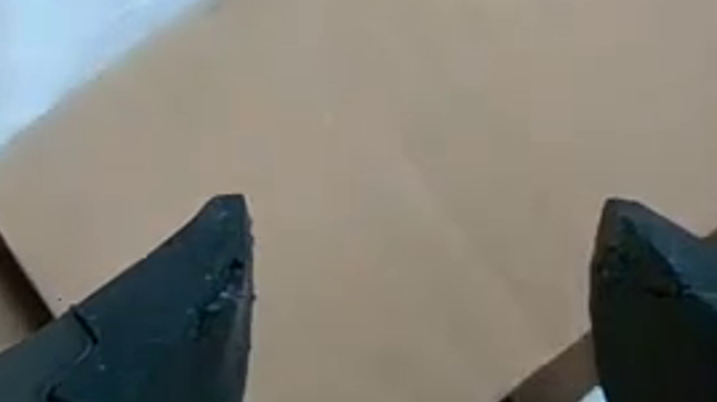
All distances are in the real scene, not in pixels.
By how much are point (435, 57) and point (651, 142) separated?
5.6 centimetres

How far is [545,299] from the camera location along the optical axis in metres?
0.206

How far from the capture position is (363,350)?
0.204 metres

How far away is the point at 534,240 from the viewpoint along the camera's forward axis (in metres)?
0.207

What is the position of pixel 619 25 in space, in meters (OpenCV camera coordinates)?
(0.064, -0.043, 0.210)

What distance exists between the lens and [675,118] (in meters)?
0.209

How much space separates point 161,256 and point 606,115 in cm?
14.9

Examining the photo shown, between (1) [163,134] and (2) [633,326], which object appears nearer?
(2) [633,326]

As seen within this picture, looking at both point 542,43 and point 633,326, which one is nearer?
point 633,326

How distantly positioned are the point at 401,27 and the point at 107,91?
0.241ft

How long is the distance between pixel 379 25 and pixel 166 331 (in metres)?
0.151

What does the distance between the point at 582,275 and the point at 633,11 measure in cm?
6.6

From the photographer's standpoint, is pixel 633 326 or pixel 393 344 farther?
pixel 393 344

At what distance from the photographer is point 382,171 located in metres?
0.208

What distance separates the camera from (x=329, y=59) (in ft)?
0.689

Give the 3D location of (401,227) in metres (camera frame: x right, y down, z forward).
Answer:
(0.010, 0.006, 0.207)

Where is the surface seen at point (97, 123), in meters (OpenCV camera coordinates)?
(-0.063, -0.019, 0.209)

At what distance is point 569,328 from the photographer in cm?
20.5

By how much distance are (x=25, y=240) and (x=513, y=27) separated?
0.128m

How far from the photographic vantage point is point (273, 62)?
21.0cm

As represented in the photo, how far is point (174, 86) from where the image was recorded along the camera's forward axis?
8.26 inches
